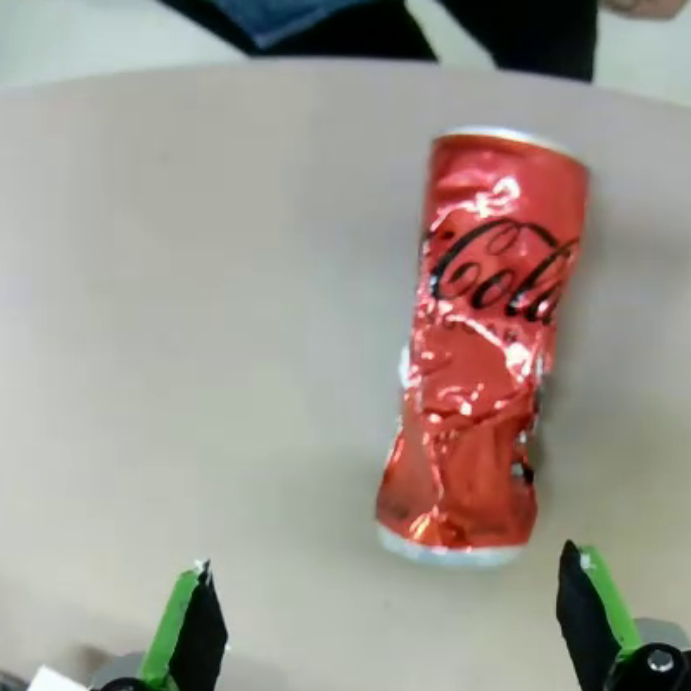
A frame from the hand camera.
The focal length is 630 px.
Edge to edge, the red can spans 4.2 centimetres.
